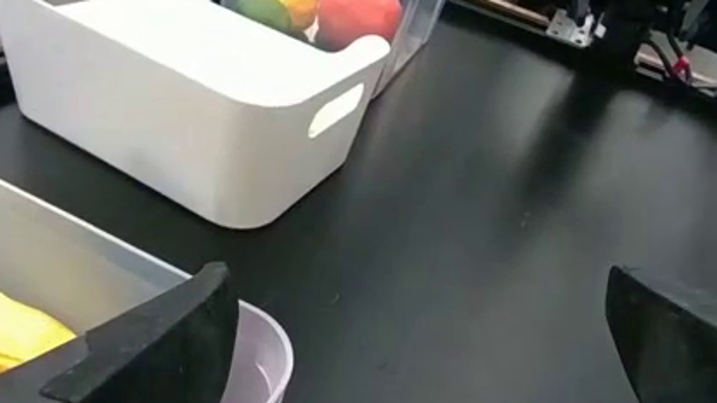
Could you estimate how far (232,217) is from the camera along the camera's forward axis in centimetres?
29.3

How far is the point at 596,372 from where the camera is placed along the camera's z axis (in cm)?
27.9

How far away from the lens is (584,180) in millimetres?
433

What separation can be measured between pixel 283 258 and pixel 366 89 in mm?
111

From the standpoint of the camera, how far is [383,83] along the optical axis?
1.542 ft

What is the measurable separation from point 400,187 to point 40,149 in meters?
0.21

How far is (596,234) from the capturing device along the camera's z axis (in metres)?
0.38

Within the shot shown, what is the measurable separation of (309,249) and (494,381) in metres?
0.12

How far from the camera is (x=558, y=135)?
1.606 feet

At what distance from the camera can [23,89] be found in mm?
321

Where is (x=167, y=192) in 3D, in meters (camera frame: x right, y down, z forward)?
(-0.103, -0.005, 0.305)

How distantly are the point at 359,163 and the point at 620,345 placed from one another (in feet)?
0.95

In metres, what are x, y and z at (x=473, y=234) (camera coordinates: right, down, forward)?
(0.072, 0.020, 0.347)

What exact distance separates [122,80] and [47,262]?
0.11 meters

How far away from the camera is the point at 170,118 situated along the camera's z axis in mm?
271

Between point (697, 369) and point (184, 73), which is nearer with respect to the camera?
point (697, 369)

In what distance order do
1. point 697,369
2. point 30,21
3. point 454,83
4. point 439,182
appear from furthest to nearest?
point 454,83 → point 439,182 → point 30,21 → point 697,369

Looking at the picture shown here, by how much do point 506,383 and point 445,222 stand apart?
114 millimetres

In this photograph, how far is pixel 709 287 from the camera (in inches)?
14.12

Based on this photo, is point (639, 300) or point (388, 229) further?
point (388, 229)

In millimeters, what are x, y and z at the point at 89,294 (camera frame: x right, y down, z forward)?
(-93, 32, 197)

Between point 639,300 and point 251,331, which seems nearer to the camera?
point 639,300

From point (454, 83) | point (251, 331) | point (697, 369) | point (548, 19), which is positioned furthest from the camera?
point (548, 19)
